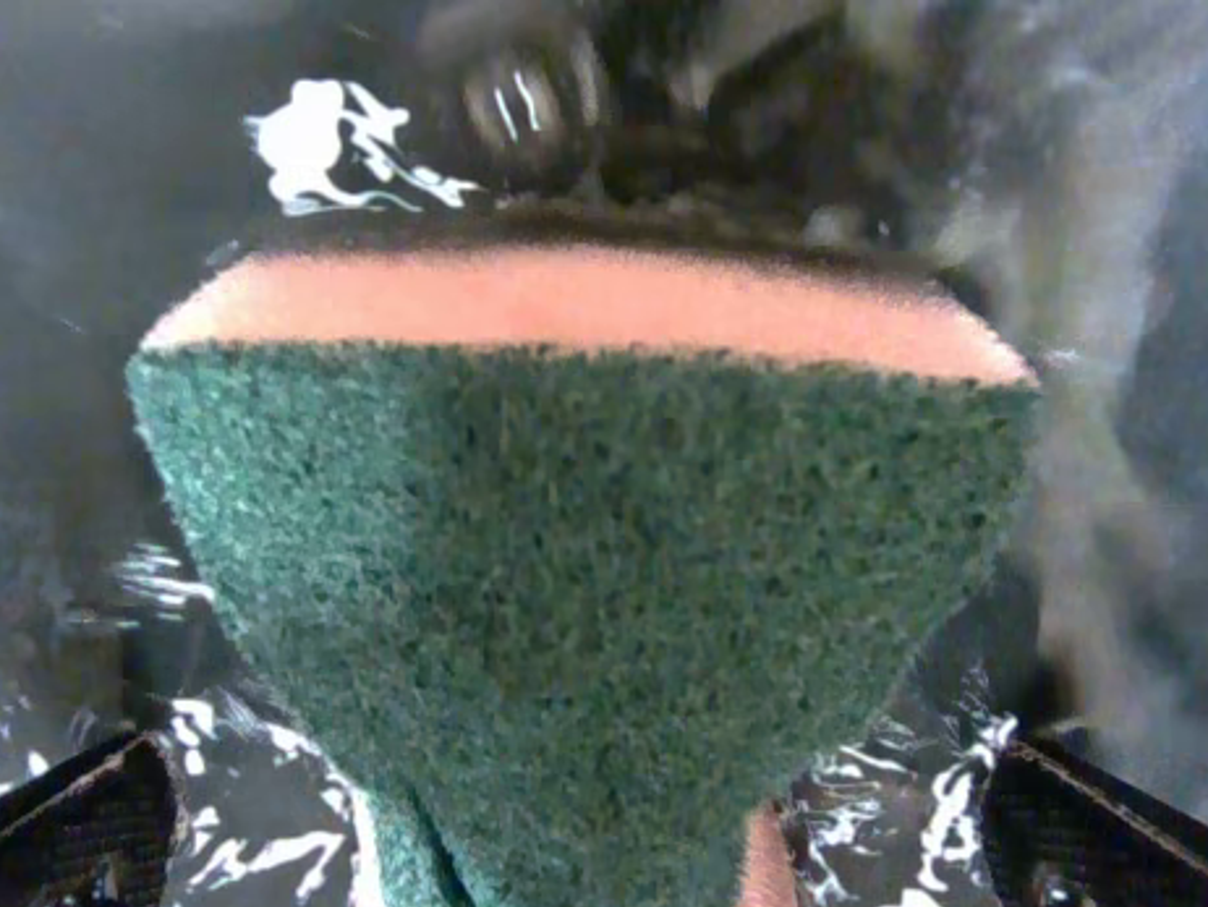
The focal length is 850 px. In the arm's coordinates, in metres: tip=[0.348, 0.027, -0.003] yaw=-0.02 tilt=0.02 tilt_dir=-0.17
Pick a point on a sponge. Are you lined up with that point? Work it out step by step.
Sponge: pixel (592, 479)
Spot straight below the gripper: (573, 778)
Error right in the picture: about 0.000 m
Error up in the picture: about 0.048 m
Picture right, in the arm's axes = (cos(yaw), sin(yaw)) = (cos(-0.02), sin(-0.02)) = (1.000, -0.020)
Picture up, in the arm's axes = (-sin(yaw), cos(yaw)) = (0.020, 1.000)
Move = error right * picture right + error up * picture up = 0.000 * (1.000, -0.020) + 0.048 * (0.020, 1.000) = (0.001, 0.048) m
Target = tip + move = (0.348, 0.027) + (0.001, 0.048) = (0.349, 0.075) m
Distance to move = sqrt(0.001^2 + 0.048^2) = 0.048 m
Lined up (within 0.02 m)? 0.048 >= 0.02, so no
